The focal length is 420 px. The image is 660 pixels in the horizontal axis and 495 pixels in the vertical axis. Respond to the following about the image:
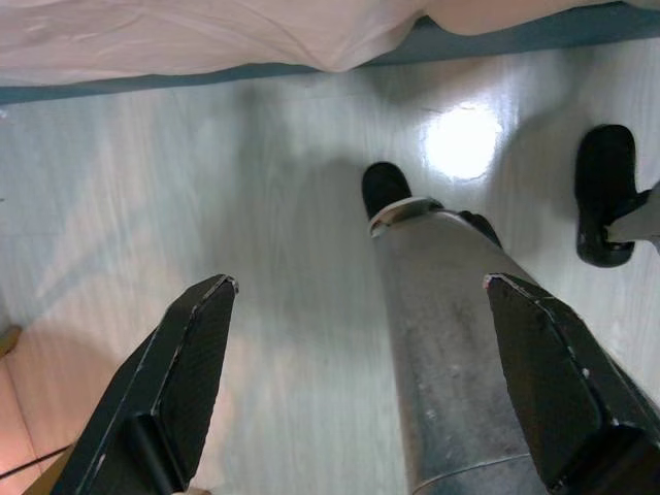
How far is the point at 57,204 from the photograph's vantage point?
72.4cm

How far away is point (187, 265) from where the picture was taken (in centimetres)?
71.0

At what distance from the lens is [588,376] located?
7.1 cm

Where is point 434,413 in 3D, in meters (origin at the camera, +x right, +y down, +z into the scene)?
(0.031, 0.052, 0.130)

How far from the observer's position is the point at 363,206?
2.083 ft

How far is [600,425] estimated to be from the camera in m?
0.066

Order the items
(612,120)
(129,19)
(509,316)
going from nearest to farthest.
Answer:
1. (509,316)
2. (129,19)
3. (612,120)

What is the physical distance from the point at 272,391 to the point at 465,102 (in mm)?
574

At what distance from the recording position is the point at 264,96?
61.1cm

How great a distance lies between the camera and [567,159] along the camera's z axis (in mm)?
572

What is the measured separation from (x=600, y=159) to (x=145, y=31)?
1.805ft

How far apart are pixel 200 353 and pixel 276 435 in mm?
778

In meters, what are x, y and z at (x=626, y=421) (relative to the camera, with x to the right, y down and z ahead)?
(0.045, 0.027, 0.064)

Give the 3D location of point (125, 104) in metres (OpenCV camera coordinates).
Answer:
(-0.323, -0.220, 0.648)

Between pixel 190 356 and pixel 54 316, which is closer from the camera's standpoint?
pixel 190 356

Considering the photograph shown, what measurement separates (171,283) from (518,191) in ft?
1.885

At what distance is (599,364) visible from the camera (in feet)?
0.239

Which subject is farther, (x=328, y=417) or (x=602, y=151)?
(x=328, y=417)

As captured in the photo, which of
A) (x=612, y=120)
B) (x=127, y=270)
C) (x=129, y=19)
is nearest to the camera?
(x=129, y=19)

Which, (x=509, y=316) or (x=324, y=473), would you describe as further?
(x=324, y=473)

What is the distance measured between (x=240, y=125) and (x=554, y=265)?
508 mm

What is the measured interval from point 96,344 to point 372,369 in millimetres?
515

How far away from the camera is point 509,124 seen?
57.1cm
